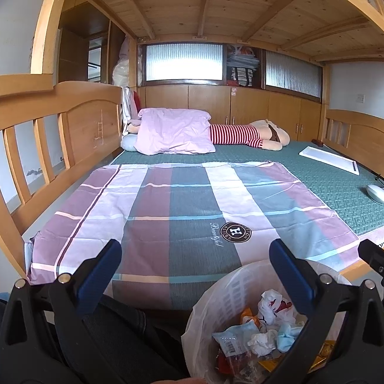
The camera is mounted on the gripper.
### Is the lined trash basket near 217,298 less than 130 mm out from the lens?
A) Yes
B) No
B) No

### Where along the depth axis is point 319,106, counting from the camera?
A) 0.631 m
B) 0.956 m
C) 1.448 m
C) 1.448 m

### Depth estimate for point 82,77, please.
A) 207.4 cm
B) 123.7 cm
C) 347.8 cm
A) 207.4 cm

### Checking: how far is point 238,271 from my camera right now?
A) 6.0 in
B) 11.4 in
B) 11.4 in

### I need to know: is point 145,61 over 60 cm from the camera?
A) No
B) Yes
B) Yes

